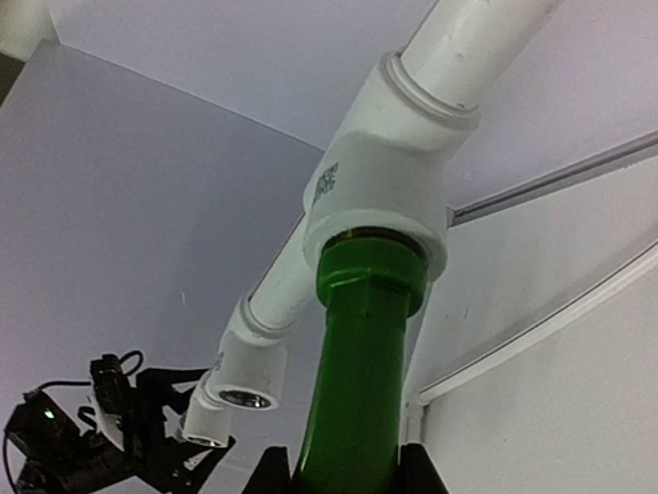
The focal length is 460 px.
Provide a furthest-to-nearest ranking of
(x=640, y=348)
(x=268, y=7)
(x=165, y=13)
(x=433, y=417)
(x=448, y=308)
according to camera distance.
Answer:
(x=448, y=308) → (x=433, y=417) → (x=165, y=13) → (x=268, y=7) → (x=640, y=348)

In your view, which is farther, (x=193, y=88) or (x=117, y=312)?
(x=193, y=88)

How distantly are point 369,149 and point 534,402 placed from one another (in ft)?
1.697

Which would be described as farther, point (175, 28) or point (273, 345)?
point (175, 28)

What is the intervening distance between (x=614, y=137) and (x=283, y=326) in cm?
54.1

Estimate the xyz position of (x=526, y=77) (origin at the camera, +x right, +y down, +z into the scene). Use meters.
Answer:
(0.240, -0.205, 0.497)

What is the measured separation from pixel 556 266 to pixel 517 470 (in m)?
0.277

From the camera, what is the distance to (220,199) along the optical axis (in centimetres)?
84.9

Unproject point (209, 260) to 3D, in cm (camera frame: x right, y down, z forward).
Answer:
(-21.9, 2.5, 82.8)

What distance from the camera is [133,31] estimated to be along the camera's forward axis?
68.6cm

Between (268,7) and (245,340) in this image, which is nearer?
(245,340)

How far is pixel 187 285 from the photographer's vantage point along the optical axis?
2.657 feet

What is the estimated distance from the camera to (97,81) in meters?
0.807

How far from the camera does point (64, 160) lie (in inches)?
30.37

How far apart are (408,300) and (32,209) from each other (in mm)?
867

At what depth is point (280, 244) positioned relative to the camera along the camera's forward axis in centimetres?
86.8

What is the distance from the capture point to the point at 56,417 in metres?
0.377

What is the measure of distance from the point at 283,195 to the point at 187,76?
0.968 feet

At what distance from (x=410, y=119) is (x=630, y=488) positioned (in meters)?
0.434

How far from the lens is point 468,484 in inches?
22.30

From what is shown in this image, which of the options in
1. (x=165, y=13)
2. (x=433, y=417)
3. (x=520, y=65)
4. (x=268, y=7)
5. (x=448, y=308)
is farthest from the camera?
(x=448, y=308)

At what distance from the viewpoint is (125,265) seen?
2.567 feet

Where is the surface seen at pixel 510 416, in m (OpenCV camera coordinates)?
(0.238, 0.226, 0.548)
